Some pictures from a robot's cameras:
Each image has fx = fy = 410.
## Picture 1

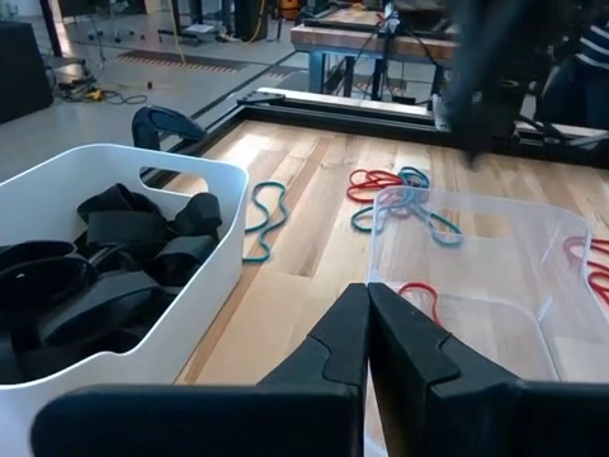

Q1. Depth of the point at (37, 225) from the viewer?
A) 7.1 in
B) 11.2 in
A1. B

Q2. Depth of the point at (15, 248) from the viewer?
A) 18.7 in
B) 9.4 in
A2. B

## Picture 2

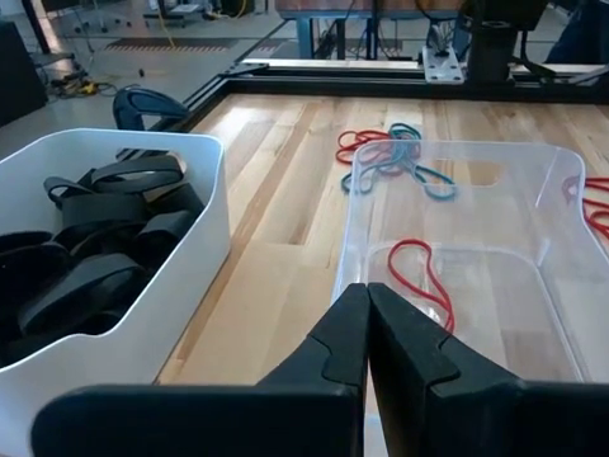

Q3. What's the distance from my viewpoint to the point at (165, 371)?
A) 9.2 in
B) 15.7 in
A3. A

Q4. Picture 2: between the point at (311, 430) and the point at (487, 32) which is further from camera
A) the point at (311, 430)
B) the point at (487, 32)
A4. B

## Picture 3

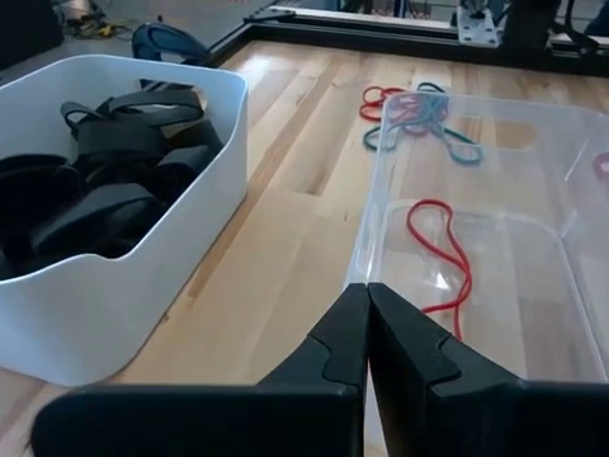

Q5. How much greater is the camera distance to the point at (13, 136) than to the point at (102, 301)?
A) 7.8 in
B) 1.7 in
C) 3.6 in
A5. C

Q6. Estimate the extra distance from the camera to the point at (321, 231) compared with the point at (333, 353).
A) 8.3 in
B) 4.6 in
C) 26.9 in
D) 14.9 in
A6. A

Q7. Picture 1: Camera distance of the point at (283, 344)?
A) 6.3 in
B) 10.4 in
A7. B

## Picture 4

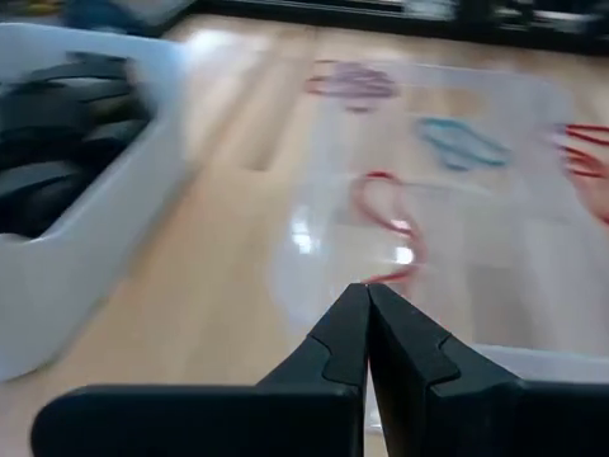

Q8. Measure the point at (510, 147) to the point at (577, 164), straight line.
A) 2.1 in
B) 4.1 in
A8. A

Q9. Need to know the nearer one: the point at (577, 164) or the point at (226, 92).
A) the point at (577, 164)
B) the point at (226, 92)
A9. A

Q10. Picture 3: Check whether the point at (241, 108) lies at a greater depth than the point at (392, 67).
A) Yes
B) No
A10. B

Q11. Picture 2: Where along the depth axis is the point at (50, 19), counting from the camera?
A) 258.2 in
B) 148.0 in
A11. B

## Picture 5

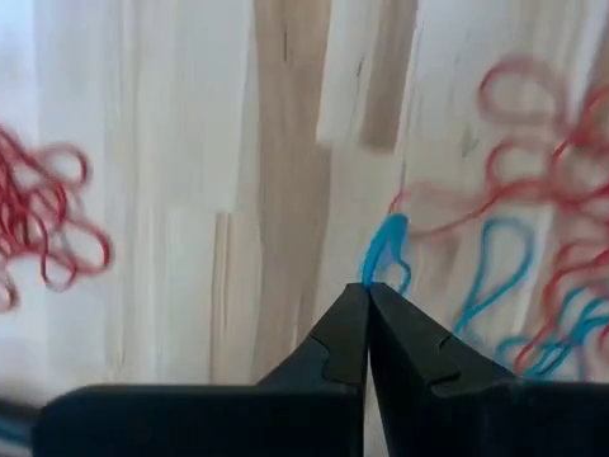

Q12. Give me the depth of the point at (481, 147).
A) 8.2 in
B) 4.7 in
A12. A

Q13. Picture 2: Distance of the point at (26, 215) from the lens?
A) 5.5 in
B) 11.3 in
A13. B

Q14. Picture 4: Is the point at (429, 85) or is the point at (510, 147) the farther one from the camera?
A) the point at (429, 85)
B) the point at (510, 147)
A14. A

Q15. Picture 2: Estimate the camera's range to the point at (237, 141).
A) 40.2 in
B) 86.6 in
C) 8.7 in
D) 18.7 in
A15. D

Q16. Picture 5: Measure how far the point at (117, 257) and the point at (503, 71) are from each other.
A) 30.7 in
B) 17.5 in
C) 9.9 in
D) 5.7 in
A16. C

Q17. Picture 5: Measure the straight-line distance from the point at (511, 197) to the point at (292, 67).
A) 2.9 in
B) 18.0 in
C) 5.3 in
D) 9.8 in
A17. C

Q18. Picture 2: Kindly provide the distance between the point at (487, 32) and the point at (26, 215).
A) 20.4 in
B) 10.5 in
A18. A

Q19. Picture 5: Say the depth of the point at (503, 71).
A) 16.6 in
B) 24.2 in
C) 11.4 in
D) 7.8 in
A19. D

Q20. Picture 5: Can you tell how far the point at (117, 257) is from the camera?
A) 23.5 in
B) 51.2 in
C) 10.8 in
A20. C

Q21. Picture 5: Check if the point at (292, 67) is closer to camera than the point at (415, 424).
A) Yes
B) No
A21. B

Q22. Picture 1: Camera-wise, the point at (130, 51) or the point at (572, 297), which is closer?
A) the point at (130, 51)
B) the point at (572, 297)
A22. B

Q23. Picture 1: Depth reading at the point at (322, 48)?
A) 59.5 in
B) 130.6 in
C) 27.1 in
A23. A

